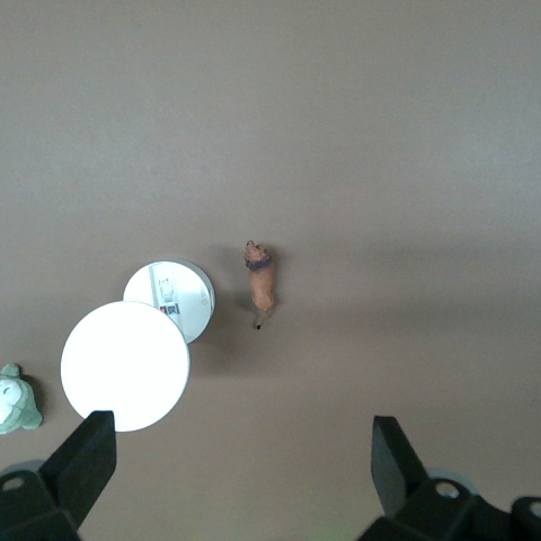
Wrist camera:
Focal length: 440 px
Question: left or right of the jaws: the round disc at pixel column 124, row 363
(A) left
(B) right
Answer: (A) left

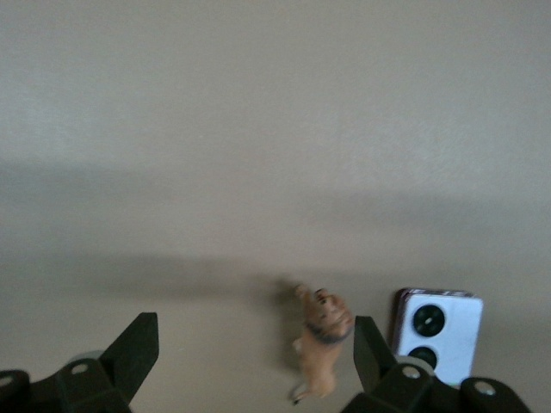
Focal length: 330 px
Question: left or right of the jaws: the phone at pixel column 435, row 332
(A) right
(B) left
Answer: (A) right

